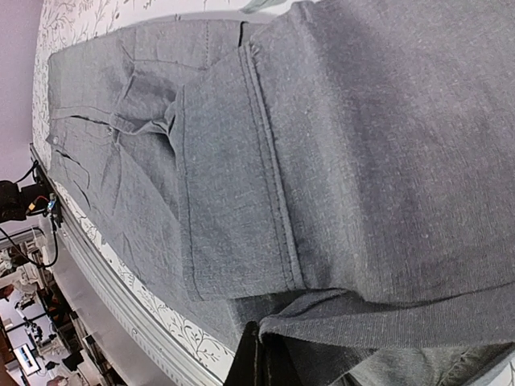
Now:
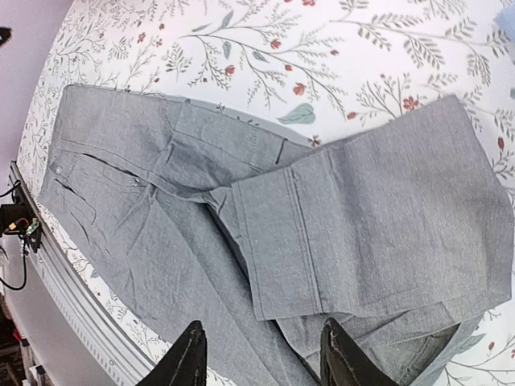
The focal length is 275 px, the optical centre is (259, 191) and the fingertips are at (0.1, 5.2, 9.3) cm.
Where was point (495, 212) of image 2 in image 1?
out of view
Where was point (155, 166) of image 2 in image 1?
[116, 106]
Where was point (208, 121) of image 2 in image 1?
[160, 36]
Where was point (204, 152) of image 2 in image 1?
[164, 74]
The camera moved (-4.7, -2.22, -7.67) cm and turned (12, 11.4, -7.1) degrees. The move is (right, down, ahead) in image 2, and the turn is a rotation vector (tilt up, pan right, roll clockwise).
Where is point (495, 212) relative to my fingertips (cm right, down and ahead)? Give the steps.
Same point in image 1: out of view, so can't triangulate
Depth by eye ≈ 14.8 cm
Right of the camera ≈ 17.2 cm
Down from the camera ≈ 1.5 cm
Offset = (right, down, depth) − fingertips = (17.2, 1.5, 14.8) − (0.1, 5.2, 9.3) = (17.1, -3.7, 5.5) cm
Would the fingertips close on that exact spot? no
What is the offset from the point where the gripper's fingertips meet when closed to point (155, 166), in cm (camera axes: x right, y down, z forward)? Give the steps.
Same point in image 1: (116, 106)
Lens distortion: too large to triangulate
Depth by eye ≈ 27.1 cm
Right of the camera ≈ -10.7 cm
Down from the camera ≈ -2.6 cm
Offset = (right, down, depth) − fingertips = (-10.7, -2.6, 27.1) − (0.1, 5.2, 9.3) = (-10.8, -7.8, 17.8) cm
Would the fingertips close on that exact spot? no
